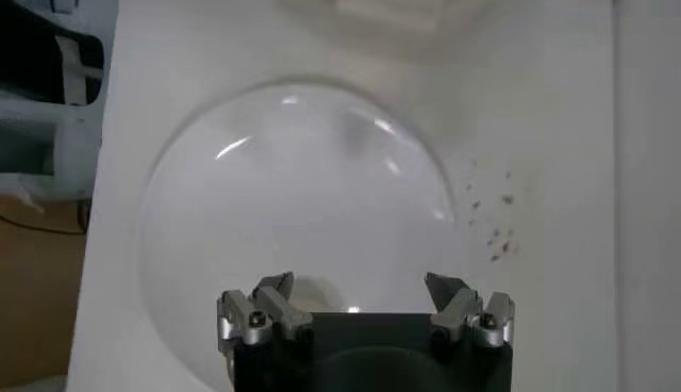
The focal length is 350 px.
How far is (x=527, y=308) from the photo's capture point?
0.408 m

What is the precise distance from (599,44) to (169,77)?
0.523m

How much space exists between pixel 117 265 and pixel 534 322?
457 millimetres

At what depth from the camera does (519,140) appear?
0.423 metres

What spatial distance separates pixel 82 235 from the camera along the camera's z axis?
103.3 centimetres

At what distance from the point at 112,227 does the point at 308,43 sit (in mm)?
281

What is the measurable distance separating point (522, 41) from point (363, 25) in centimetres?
20.2

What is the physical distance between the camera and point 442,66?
41.6 cm

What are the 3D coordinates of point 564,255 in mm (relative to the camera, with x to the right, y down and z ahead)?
(263, 66, 419)

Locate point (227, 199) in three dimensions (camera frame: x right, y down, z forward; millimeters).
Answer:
(-120, 0, 360)

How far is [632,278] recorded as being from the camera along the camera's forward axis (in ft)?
1.344

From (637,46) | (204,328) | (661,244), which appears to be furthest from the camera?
(637,46)

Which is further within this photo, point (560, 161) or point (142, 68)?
point (560, 161)

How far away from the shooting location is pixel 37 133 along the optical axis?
83.1 centimetres

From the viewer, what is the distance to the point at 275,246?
14.38 inches

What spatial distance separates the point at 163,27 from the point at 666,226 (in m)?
0.580

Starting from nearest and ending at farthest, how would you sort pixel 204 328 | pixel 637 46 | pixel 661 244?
pixel 204 328 < pixel 661 244 < pixel 637 46

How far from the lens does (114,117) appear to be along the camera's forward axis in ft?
1.173

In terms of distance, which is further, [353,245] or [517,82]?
[517,82]

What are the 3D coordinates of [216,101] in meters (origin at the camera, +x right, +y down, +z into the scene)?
(-0.136, -0.104, 0.373)

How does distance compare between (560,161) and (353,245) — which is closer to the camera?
(353,245)

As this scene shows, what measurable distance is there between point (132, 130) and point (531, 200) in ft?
1.477

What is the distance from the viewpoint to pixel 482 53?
0.425m
